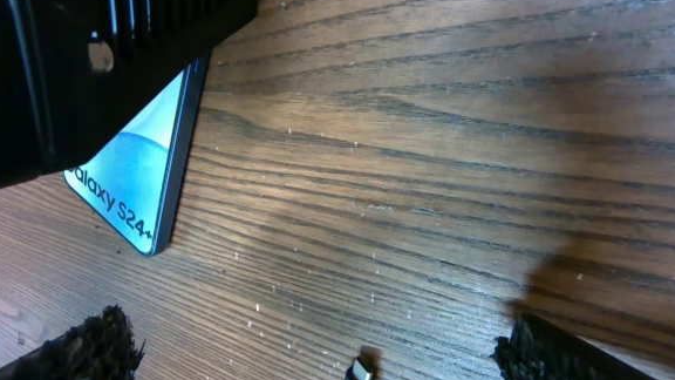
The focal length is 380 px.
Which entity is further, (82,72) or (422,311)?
(422,311)

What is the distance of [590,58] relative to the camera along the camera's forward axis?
3.37 inches

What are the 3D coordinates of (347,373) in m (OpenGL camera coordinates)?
(0.003, -0.066, -0.135)

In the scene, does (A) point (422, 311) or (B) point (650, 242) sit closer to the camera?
(B) point (650, 242)

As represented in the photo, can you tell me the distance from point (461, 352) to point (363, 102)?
0.268ft

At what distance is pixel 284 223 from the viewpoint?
0.138m

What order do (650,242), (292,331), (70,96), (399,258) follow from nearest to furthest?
(70,96) → (650,242) → (399,258) → (292,331)

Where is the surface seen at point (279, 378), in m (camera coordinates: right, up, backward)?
(-0.025, -0.079, -0.159)

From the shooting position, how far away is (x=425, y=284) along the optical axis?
4.62 inches

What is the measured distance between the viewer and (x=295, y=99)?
12.3 cm

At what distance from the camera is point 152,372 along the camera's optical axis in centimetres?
20.8

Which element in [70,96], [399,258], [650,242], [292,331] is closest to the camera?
[70,96]

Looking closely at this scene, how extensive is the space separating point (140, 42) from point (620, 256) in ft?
0.392

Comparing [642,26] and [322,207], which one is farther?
[322,207]

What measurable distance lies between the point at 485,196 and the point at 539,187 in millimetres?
13

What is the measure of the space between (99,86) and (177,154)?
0.083m

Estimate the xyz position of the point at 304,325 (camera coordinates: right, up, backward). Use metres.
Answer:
(-0.013, -0.052, -0.145)

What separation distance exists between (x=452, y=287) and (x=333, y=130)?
0.196ft

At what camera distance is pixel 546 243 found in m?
0.099

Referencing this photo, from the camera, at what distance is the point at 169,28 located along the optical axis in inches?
3.43

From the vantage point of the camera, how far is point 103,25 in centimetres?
6.9

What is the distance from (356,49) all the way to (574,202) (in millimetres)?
70

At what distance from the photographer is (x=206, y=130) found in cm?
14.5
